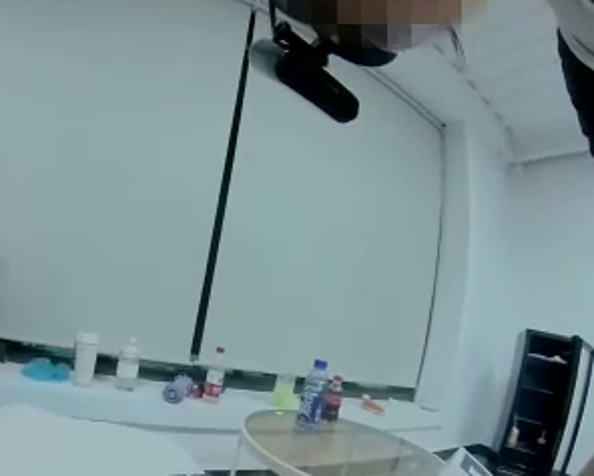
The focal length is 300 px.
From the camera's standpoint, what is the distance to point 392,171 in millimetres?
2115

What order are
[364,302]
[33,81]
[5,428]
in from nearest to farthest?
[5,428] → [33,81] → [364,302]

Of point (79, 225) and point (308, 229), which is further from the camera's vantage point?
point (308, 229)

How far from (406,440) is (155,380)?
1019 millimetres

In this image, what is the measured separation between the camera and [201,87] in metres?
1.428

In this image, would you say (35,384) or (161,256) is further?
(161,256)

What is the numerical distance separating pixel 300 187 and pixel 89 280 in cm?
110.7

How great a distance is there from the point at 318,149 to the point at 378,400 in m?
1.540

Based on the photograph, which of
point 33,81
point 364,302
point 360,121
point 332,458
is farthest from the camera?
point 360,121

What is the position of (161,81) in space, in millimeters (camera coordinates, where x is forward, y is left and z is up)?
(1315, 563, 760)

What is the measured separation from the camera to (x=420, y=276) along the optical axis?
214.6cm

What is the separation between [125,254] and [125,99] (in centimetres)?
70.1

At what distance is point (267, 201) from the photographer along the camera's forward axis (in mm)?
1510

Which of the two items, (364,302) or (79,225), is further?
(364,302)

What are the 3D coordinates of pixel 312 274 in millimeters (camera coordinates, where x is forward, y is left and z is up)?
(1592, -79, -180)

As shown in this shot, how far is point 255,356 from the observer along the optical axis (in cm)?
133.5

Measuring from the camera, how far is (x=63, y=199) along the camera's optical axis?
3.193 ft

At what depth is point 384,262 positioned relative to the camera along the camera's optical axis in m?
1.931

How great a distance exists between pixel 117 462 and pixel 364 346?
5.268ft

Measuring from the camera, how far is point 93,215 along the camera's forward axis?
1032 millimetres

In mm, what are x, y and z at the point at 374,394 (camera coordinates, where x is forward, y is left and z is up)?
(1849, -549, -961)

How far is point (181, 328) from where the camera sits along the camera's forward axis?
1.157 metres

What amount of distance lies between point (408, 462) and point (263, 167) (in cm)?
132.8
